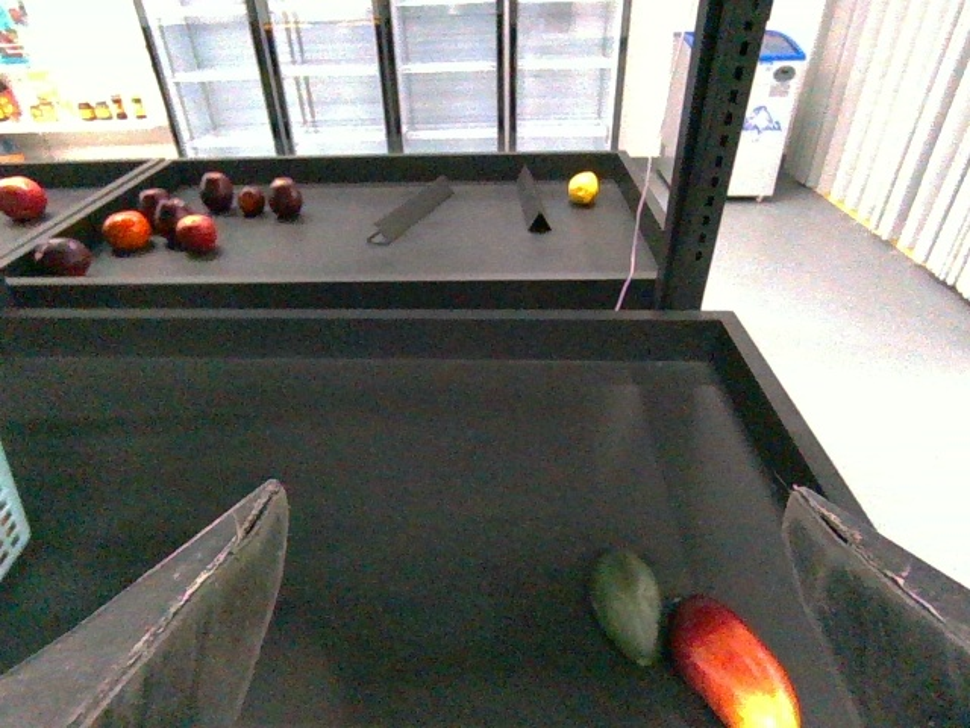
Judging by the image, how wide do you think the dull green oval fruit is?
The dull green oval fruit: about 5.5 cm.
distance from camera to the apple?
About 42.9 cm.
Whats the length of the dull green oval fruit
It's 9.0 cm long.
camera to the dull green oval fruit distance pls
It's roughly 48.1 cm from the lens.
